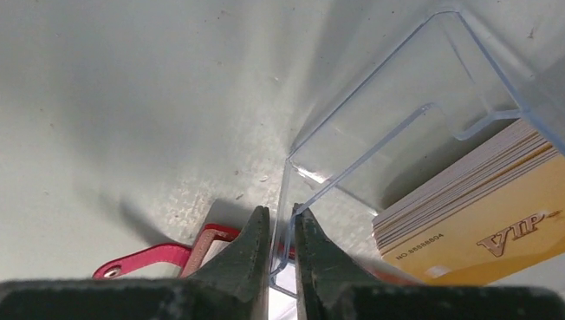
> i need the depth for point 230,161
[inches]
7.0 in
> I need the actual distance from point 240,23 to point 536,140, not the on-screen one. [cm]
11.2 cm
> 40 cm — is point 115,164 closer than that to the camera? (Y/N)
Y
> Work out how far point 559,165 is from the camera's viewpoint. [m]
0.126 m
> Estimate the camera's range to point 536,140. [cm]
12.9 cm
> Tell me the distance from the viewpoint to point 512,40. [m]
0.127 m
